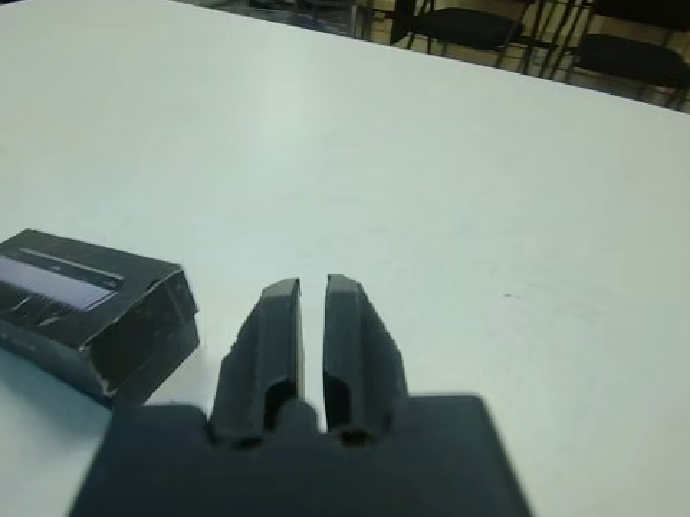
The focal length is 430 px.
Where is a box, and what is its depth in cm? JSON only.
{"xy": [102, 316], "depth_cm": 16.5}
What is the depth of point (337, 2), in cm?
240.7
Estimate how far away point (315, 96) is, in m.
0.458
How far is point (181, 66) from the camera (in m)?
0.508
